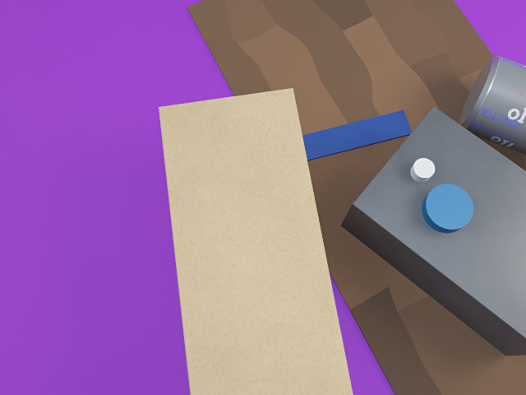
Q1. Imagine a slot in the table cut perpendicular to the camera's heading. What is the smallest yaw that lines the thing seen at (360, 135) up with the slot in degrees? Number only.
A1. 15

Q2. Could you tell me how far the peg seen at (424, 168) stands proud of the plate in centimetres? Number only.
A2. 1.1

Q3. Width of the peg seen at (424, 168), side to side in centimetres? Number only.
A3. 1.7

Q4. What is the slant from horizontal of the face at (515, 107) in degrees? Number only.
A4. 34

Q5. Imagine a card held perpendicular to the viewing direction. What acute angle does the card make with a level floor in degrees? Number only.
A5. 18

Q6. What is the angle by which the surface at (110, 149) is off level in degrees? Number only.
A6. 0

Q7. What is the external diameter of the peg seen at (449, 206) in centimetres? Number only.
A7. 3.8

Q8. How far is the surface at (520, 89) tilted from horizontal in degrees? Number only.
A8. 9

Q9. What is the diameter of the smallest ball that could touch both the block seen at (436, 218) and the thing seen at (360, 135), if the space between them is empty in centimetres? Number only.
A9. 0.4

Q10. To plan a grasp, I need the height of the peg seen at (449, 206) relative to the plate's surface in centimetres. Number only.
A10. 1.2

